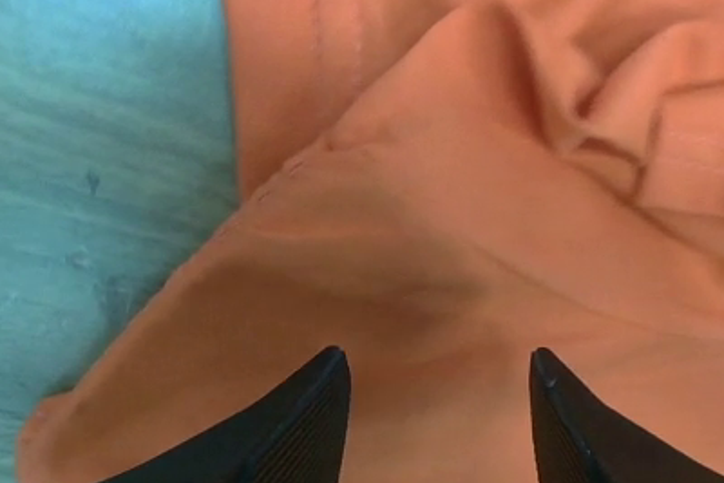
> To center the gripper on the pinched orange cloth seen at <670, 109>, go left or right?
right
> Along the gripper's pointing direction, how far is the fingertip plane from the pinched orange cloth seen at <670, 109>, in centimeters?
roughly 5.2 cm
